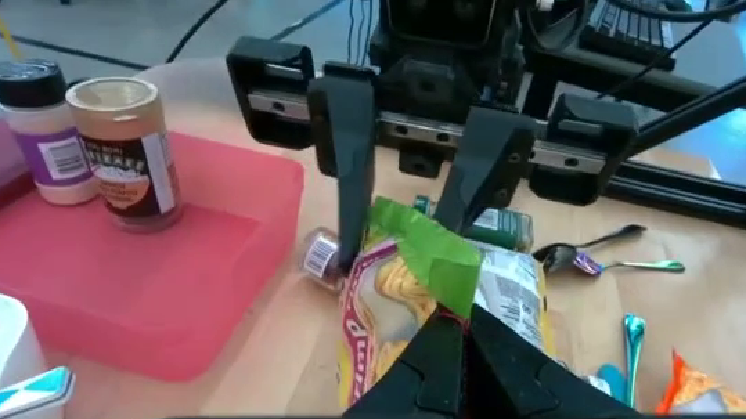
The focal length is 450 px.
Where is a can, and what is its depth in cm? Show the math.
Location: (114, 103)
Endpoints: (106, 78), (158, 228)
Size in pixels = sqrt((158 - 106)^2 + (228 - 78)^2) = 159 px
Actual size ≈ 12.1 cm
Distance = focal length * actual size / size in pixels = 450 * 12.1 / 159 = 34.2 cm
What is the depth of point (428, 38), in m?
0.198
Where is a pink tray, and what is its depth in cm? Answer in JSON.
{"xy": [136, 299], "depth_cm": 32.6}
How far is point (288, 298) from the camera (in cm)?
34.7
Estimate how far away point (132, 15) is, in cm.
305.9
